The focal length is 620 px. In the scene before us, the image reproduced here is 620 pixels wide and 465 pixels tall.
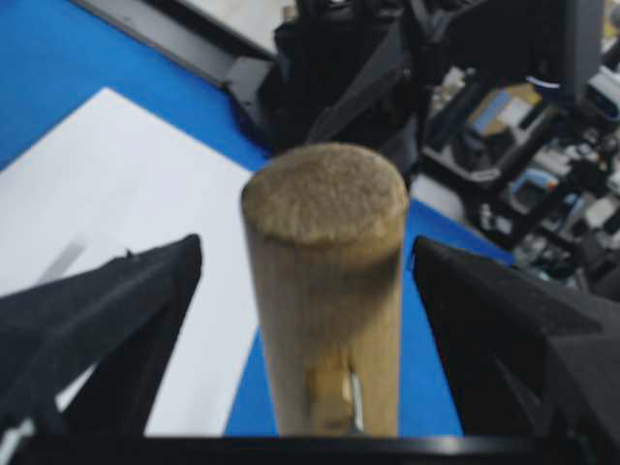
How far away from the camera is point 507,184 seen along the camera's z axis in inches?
35.35

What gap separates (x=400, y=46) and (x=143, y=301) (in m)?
0.229

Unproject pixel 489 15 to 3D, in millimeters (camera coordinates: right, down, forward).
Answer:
(109, -124, 355)

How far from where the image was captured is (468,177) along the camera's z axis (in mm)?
893

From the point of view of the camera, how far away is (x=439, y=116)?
5.880ft

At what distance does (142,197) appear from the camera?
509 millimetres

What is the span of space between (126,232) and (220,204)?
109 millimetres

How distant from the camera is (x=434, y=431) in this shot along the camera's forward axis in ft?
1.634

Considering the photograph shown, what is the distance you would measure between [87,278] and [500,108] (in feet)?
10.322

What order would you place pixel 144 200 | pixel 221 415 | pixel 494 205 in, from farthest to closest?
pixel 494 205 > pixel 144 200 > pixel 221 415

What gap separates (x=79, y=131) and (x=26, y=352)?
47.3cm

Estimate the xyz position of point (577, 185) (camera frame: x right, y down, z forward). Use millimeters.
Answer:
(345, -54, 765)

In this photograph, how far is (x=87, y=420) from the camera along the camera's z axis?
0.407ft

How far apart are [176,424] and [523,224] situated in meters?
0.604

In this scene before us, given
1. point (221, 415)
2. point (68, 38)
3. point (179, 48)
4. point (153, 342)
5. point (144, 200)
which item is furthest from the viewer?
point (179, 48)

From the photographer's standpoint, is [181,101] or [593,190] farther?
[593,190]

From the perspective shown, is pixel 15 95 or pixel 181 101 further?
pixel 181 101

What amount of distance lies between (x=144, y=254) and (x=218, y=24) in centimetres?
74.2

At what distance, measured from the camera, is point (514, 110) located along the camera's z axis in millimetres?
3026

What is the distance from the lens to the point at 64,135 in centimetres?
51.4

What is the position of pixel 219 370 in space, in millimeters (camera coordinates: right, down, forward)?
(-55, 97, 422)

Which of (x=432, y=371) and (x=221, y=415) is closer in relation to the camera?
(x=221, y=415)

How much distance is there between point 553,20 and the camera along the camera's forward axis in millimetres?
323
